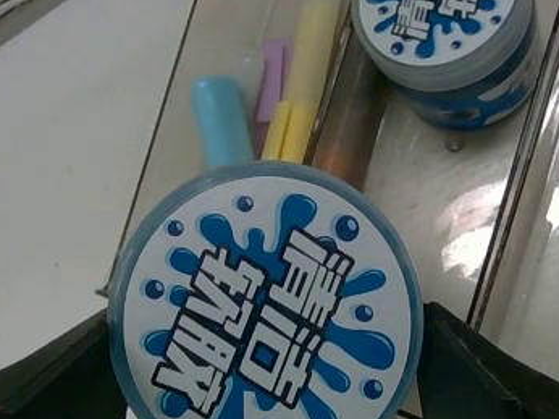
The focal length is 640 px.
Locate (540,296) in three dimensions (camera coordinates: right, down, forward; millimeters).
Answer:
(110, 37, 264)

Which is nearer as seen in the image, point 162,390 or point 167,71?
point 162,390

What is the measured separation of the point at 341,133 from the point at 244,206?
7.08 inches

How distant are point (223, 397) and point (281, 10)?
269mm

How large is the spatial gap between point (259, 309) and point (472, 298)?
177 millimetres

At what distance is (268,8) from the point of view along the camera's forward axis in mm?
357

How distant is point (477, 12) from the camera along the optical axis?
8.69 inches

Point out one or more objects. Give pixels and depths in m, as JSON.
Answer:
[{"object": "round blue tub", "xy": [264, 303], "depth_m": 0.120}]

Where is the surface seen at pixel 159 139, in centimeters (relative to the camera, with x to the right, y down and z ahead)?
(-7.0, -4.0, 37.4)

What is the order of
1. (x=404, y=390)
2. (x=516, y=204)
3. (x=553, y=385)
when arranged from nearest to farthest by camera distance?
(x=553, y=385) → (x=404, y=390) → (x=516, y=204)

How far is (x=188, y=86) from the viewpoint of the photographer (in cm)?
37.2

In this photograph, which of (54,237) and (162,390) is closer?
(162,390)

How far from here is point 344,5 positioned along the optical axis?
32.1 cm

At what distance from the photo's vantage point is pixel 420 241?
28.8cm

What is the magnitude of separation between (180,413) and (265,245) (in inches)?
1.40

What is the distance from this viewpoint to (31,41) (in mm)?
440

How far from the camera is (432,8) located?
0.752ft

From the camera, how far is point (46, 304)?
38.8 cm
